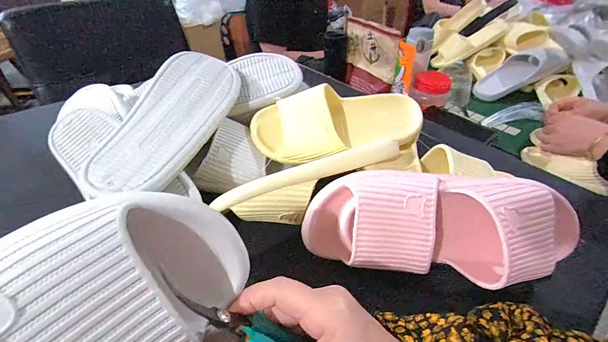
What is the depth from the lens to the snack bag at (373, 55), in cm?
76.2
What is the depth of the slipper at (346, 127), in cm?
45.4
